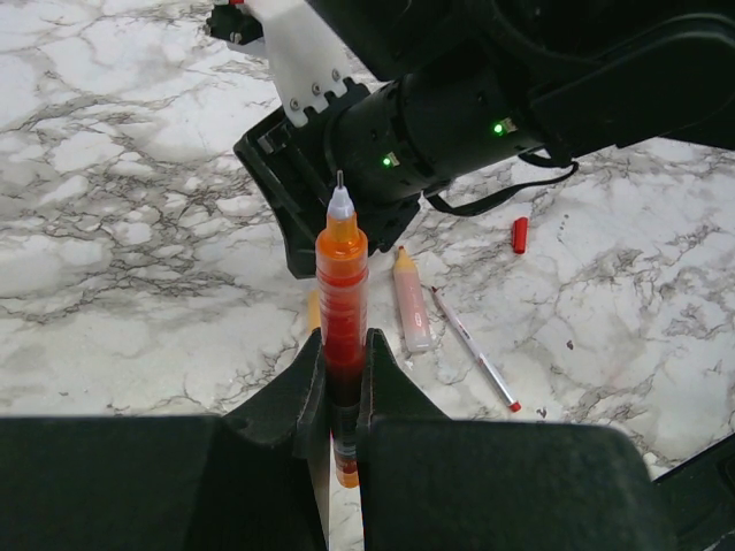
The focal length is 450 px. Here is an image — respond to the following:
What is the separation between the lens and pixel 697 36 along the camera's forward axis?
0.390 feet

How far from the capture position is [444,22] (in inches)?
6.16

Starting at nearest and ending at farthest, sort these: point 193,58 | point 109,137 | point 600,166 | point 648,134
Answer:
point 648,134, point 109,137, point 193,58, point 600,166

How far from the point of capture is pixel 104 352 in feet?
1.137

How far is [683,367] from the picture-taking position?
0.468 metres

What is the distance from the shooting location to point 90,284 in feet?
1.197

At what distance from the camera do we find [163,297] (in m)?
0.374

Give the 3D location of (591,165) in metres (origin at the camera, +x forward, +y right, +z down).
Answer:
(0.560, 0.281, -0.138)

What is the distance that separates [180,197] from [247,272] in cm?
9.6

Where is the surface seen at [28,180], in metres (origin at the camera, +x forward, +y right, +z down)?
(0.388, -0.292, -0.082)

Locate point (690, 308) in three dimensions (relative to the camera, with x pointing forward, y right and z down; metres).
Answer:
(0.503, 0.368, 0.038)

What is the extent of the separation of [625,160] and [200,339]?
555 millimetres

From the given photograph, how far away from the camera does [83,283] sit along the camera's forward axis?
36.4 cm

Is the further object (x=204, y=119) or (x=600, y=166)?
(x=600, y=166)

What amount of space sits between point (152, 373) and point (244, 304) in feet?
0.292

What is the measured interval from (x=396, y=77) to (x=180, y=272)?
0.282 meters

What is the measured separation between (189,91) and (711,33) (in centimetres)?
45.9

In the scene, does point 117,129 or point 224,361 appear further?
point 117,129

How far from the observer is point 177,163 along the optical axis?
42.8 centimetres

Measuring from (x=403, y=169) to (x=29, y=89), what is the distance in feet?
1.355

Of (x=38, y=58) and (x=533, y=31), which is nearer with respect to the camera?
(x=533, y=31)

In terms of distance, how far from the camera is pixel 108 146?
1.374 ft

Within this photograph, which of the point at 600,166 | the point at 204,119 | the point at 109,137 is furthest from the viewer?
the point at 600,166
